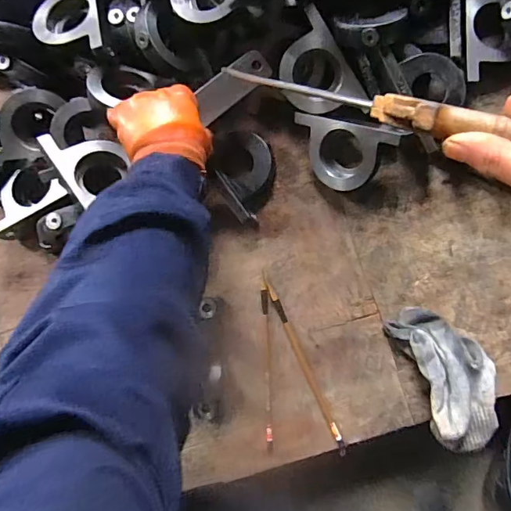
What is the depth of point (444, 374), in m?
0.522
